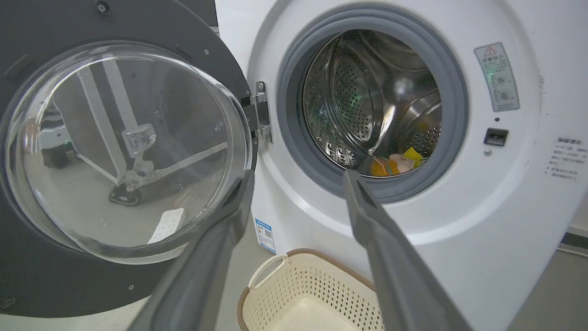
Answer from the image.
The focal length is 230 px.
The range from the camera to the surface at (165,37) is 35.8 centimeters.
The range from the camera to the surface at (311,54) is 41.4 centimeters.
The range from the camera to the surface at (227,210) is 8.8 centimeters.
